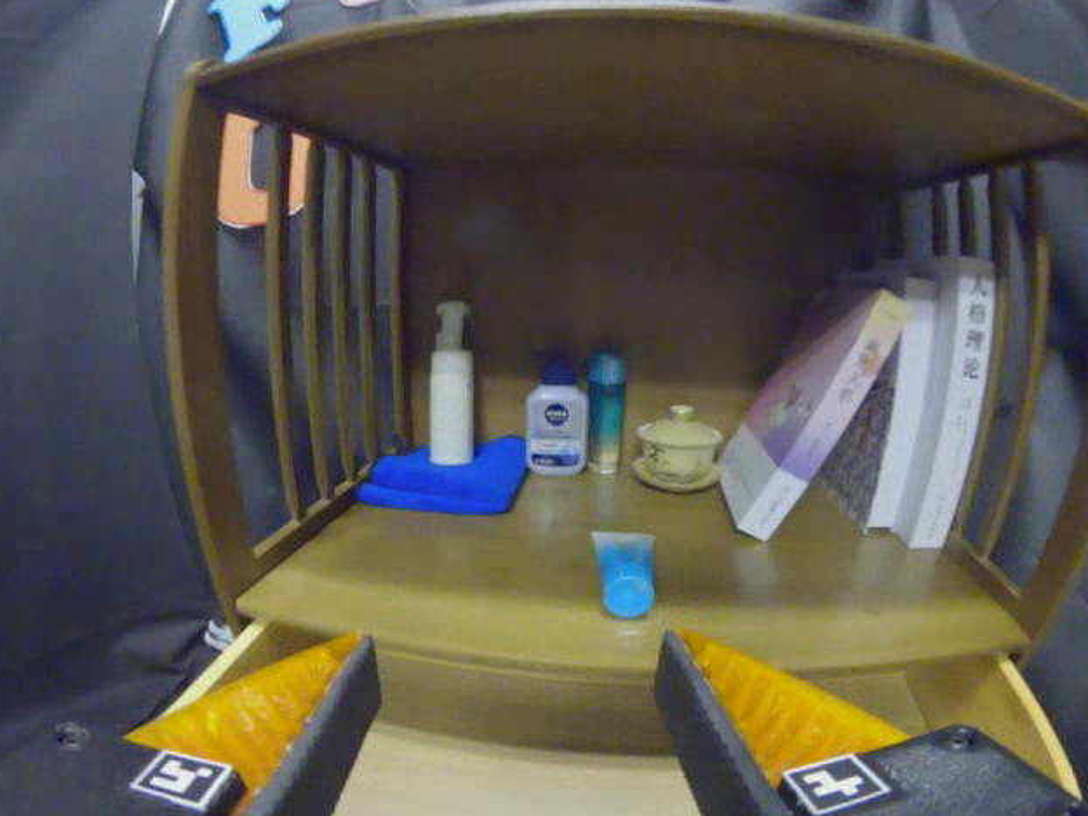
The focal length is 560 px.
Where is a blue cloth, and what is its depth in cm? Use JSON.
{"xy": [413, 486], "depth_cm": 48.8}
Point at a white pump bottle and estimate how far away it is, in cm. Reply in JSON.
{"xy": [451, 359], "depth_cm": 55.5}
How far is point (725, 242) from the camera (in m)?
0.521
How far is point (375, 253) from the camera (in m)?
0.541
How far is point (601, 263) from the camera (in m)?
0.550
